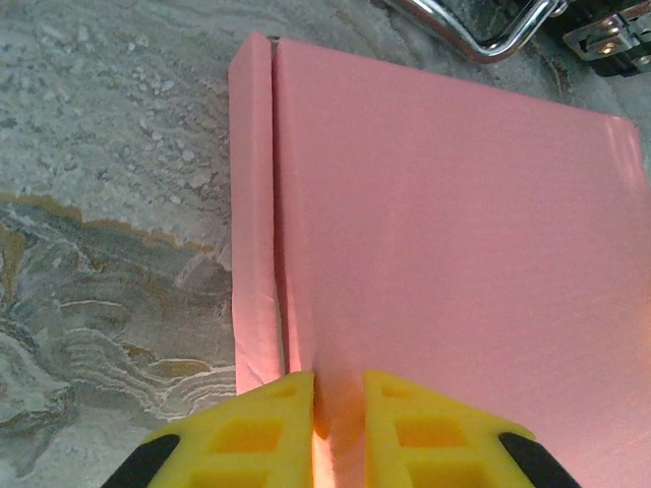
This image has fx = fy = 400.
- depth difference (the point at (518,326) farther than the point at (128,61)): 2.7 centimetres
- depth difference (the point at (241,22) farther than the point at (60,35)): 2.4 centimetres
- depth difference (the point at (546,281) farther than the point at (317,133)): 4.2 centimetres
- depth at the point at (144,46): 10.8 centimetres
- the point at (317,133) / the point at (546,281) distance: 10.2 centimetres
